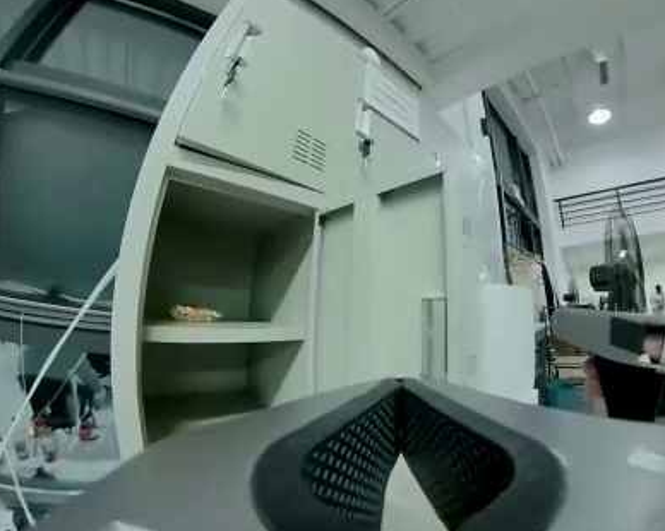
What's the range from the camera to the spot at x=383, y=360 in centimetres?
30.8
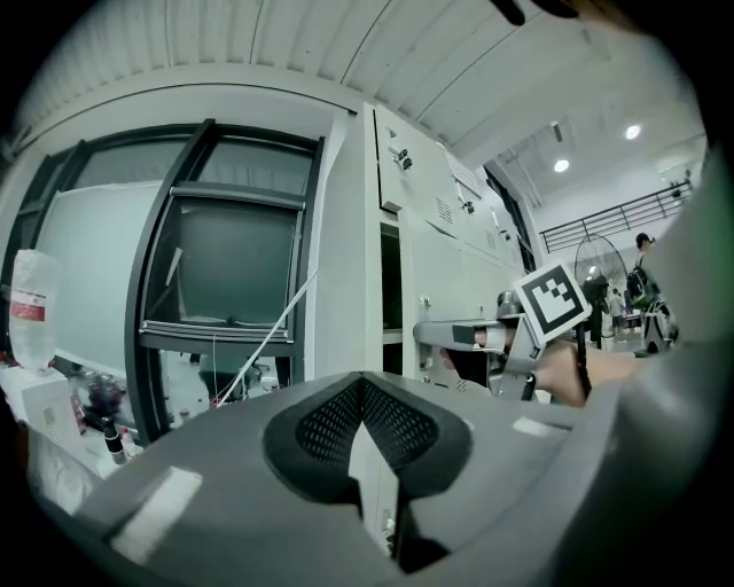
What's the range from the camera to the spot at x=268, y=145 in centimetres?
102.8
